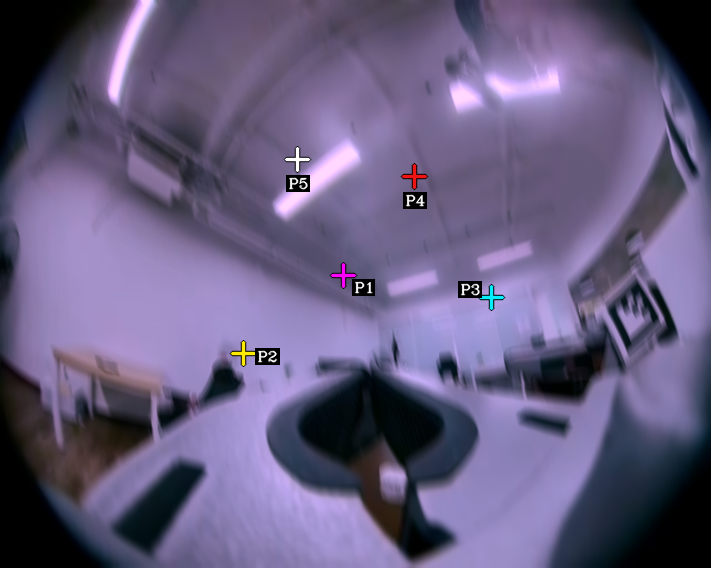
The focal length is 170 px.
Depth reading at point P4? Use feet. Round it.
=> Roughly 8ft.
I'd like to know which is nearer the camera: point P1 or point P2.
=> Point P2.
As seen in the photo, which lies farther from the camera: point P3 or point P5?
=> The more distant is point P3.
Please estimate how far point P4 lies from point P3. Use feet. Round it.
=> roughly 11ft
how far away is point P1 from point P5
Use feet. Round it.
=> Around 10ft.
